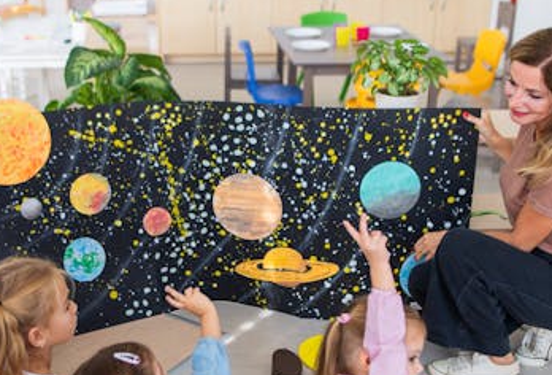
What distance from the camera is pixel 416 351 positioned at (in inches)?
84.7

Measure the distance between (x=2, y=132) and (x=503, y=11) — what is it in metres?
4.43

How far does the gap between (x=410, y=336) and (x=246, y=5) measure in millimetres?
5707

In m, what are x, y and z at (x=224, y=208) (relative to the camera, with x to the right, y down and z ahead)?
(-0.20, 0.08, 3.11)

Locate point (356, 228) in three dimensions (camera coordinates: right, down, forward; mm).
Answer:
(298, 154, 3093)

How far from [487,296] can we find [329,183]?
2.25ft

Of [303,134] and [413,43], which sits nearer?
[303,134]

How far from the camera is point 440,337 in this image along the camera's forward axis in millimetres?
2923

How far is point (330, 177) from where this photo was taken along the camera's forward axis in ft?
9.99

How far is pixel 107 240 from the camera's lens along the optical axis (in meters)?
2.99

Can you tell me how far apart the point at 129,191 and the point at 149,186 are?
8 centimetres

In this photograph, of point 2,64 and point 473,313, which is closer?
point 473,313

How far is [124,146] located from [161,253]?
44 cm

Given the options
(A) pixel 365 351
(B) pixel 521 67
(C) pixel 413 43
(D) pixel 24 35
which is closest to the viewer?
(A) pixel 365 351

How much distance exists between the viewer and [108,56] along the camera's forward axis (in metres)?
3.40

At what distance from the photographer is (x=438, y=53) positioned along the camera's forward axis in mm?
7231

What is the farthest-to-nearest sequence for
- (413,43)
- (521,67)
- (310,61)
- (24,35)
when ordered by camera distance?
(24,35), (310,61), (413,43), (521,67)

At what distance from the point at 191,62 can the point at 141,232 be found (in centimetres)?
491

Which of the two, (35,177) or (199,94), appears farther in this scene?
(199,94)

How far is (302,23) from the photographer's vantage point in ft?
20.4

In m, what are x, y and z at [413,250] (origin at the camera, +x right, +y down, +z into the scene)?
(0.51, 0.24, 3.11)

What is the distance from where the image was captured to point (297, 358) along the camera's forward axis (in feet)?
9.55

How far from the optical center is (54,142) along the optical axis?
2841mm
